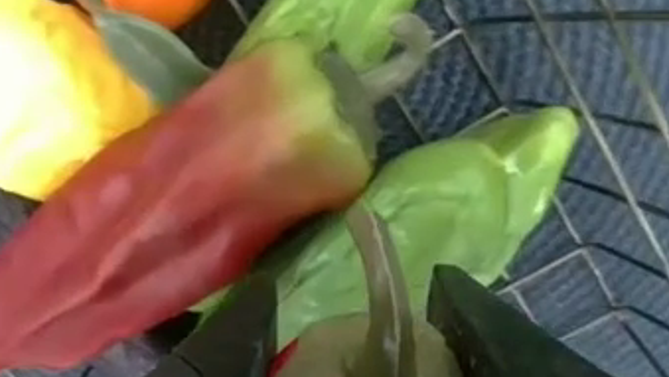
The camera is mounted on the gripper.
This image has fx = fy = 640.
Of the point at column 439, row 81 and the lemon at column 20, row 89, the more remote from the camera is the point at column 439, row 81.
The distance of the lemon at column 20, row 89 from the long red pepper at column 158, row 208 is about 4.5 centimetres.
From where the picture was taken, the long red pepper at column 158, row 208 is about 13.8 centimetres away.
